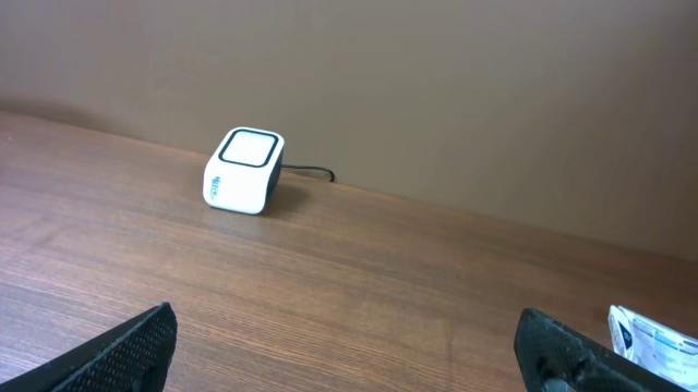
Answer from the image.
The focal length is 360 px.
Seen from the camera, the spot at (646, 191) lies at a depth of 21.8 in.
From the camera, the spot at (278, 208) is more distant than the spot at (249, 304) by 7.1 in.
When the spot at (93, 372) and the spot at (664, 293) are compared by distance to the camera, the closer is the spot at (93, 372).
Of the two, the spot at (322, 179) and the spot at (263, 132), the farther is the spot at (322, 179).
